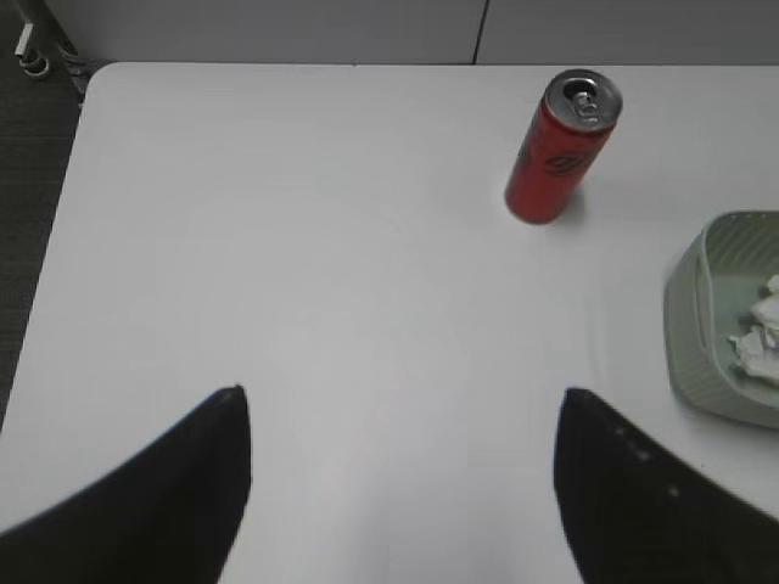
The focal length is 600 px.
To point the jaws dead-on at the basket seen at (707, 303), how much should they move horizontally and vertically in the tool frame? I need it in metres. 0.214 metres right and 0.093 metres down.
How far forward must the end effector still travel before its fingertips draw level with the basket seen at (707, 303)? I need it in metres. 0.281 metres.
